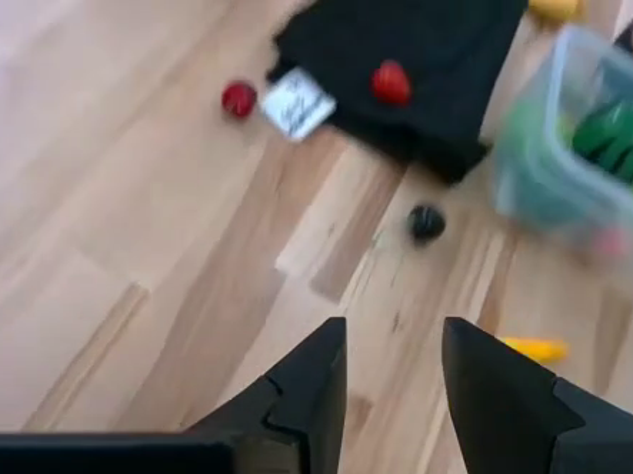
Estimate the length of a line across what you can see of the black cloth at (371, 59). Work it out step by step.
Real size ~ 16.3 cm
Edges: (279, 33), (491, 93)
Size in pixels = sqrt((491 - 279)**2 + (93 - 33)**2) = 220 px
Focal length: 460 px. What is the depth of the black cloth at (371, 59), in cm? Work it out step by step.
Distance = focal length * real size / size in pixels = 460 * 16.3 / 220 = 34.1 cm
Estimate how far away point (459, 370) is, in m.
0.09
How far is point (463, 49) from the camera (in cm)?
37.0
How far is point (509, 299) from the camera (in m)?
0.32
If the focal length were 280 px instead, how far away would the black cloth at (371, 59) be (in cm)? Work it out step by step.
Distance = focal length * real size / size in pixels = 280 * 16.3 / 220 = 20.7 cm
